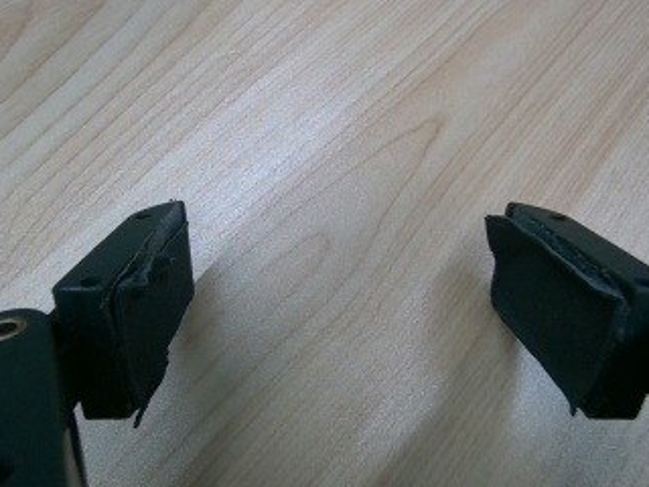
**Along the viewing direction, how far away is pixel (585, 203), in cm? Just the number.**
11.6

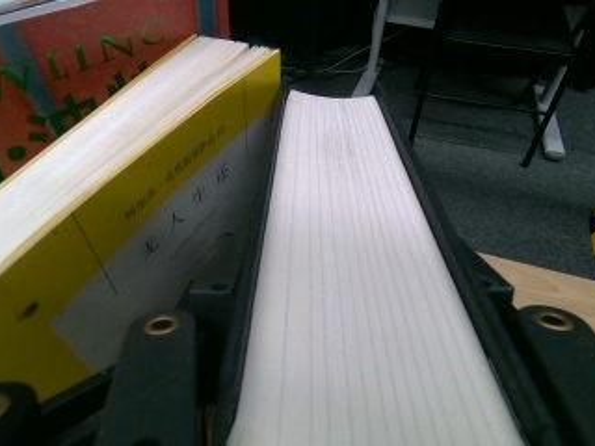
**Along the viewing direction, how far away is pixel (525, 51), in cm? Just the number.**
121.0

